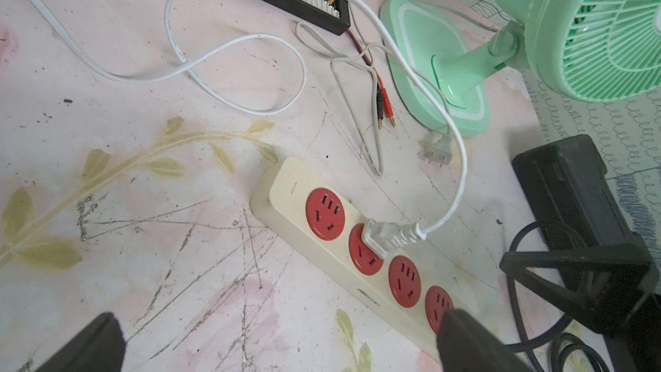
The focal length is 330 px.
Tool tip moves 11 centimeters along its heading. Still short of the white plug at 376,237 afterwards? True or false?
true
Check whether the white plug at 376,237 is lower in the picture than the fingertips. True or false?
false
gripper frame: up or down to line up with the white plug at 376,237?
down
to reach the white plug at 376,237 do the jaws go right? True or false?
true
